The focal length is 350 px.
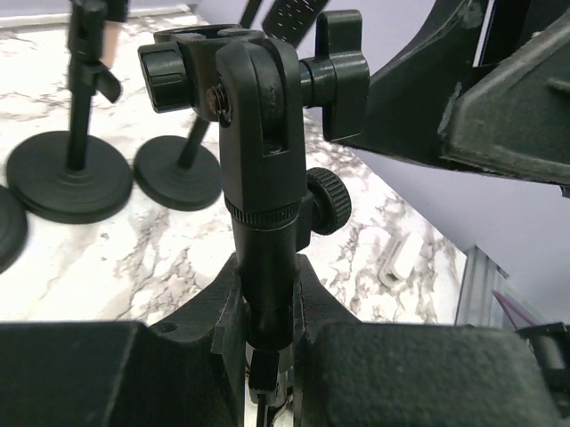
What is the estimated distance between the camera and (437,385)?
0.102 ft

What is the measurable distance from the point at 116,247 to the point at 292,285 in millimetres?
292

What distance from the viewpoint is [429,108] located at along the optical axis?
149 mm

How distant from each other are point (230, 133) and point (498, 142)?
67 millimetres

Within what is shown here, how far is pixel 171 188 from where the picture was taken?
0.399 meters

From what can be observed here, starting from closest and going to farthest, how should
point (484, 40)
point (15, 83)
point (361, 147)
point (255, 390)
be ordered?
point (255, 390), point (361, 147), point (484, 40), point (15, 83)

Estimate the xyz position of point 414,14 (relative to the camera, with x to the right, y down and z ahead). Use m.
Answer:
(0.201, -0.323, 0.548)

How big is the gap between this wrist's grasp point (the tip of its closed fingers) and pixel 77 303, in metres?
0.239

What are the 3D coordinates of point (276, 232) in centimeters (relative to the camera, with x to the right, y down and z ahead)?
(-0.3, 0.4, 8.8)

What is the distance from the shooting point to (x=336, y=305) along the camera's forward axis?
9.1 centimetres

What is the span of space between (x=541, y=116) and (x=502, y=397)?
9.0cm

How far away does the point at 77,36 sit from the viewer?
0.790ft

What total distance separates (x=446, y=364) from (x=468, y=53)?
161 mm

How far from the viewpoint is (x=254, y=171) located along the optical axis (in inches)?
2.94

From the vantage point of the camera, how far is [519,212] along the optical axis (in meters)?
0.615

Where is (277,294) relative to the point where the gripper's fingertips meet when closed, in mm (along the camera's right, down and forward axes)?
(4, 3, -51)

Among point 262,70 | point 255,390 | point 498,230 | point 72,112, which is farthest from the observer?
point 498,230

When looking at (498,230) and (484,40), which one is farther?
(498,230)

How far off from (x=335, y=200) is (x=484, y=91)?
0.046 m

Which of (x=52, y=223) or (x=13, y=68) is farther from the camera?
(x=13, y=68)

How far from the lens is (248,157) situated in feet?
0.238

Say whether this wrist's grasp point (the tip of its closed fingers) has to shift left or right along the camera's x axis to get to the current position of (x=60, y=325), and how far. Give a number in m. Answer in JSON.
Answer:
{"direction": "left", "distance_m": 0.016}

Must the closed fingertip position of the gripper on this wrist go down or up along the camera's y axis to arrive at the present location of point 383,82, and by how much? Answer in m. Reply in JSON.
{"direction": "up", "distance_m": 0.071}

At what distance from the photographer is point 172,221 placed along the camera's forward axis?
39.3 cm

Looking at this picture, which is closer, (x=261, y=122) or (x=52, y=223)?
(x=261, y=122)

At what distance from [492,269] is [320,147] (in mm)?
413

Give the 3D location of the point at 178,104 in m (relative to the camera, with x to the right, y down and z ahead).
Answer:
(-0.027, -0.028, 0.085)
